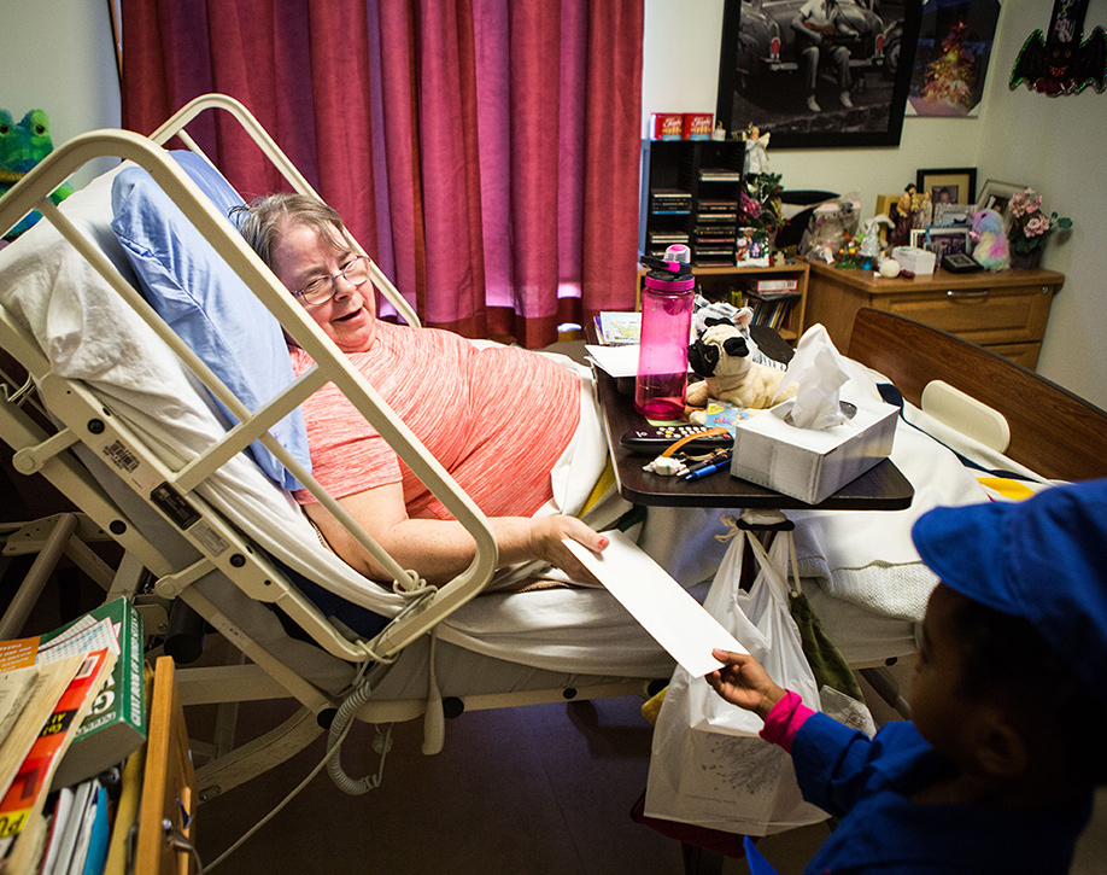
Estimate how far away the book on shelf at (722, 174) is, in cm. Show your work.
Edges: (699, 175), (740, 175)
Physical span ≈ 15.7 cm
Span in pixels = 740 - 699 = 41 px
Focal length ≈ 760 px
Depth = focal length * physical span / span in pixels = 760 * 15.7 / 41 = 291.0 cm
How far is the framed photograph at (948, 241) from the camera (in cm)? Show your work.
Edges: (925, 247), (971, 247)
Physical span ≈ 18.9 cm
Span in pixels = 971 - 925 = 46 px
Depth = focal length * physical span / span in pixels = 760 * 18.9 / 46 = 312.3 cm
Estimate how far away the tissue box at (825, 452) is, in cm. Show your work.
Edges: (732, 454), (892, 449)
Physical span ≈ 23.1 cm
Span in pixels = sqrt((892 - 732)^2 + (454 - 449)^2) = 160 px
Depth = focal length * physical span / span in pixels = 760 * 23.1 / 160 = 109.7 cm
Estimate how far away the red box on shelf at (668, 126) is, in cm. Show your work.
Edges: (649, 126), (683, 126)
Physical span ≈ 12.8 cm
Span in pixels = 683 - 649 = 34 px
Depth = focal length * physical span / span in pixels = 760 * 12.8 / 34 = 286.1 cm
